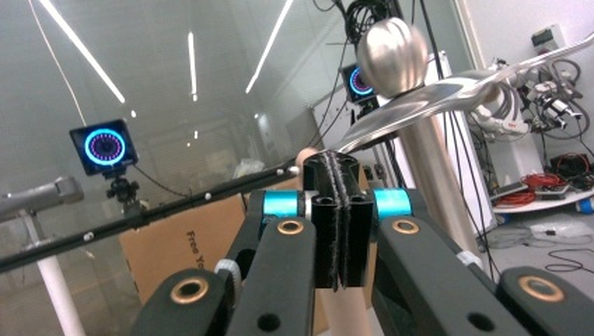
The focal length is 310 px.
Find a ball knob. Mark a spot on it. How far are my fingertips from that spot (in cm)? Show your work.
Where the fingertips would meet: pixel (321, 184), depth ≈ 11.2 cm
Ball knob: pixel (391, 45), depth ≈ 13.6 cm
Forward = object depth − fingertip depth = 13.6 − 11.2 = 2.4 cm
Right of the fingertips ≈ 3.3 cm
Down from the fingertips ≈ -6.1 cm
Distance = √(forward² + right² + down²) = √(2.4² + 3.3² + (-6.1)²) = 7.3 cm
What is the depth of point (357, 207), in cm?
8.5
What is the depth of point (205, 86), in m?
2.542
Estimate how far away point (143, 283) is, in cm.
149.3
